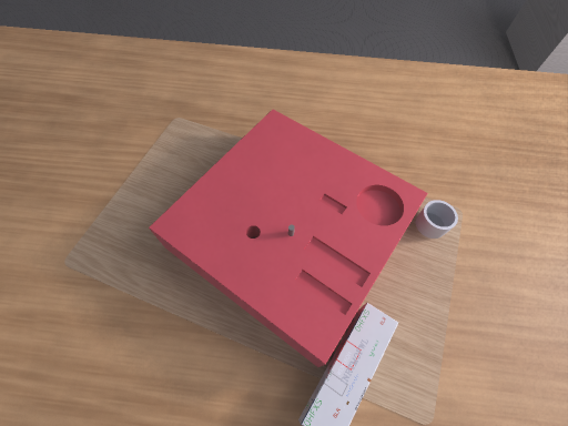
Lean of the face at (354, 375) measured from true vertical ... 90°
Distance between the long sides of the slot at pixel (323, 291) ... 1.2cm
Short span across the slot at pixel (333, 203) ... 1.1cm
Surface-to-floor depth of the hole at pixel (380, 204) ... 1.0cm
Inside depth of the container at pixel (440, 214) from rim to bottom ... 2.4cm
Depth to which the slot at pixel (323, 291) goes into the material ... 0.4cm
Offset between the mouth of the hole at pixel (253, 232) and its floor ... 2.6cm
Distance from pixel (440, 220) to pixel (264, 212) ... 20.9cm
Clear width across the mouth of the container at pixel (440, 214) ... 3.0cm
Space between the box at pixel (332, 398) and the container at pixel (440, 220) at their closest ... 11.4cm
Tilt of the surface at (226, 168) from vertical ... 90°
